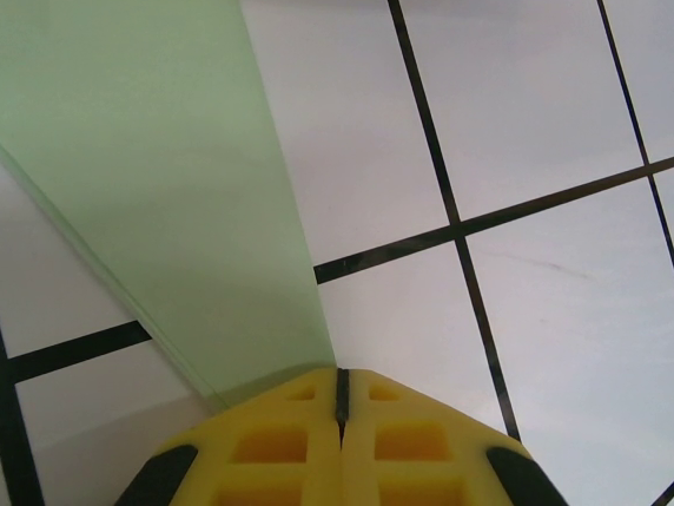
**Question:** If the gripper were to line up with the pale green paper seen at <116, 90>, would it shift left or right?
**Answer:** left

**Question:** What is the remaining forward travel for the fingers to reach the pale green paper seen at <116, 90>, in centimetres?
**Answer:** roughly 1.8 centimeters

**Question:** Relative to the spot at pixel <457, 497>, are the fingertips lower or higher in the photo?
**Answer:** higher

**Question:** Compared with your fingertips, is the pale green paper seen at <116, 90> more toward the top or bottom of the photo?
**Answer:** top

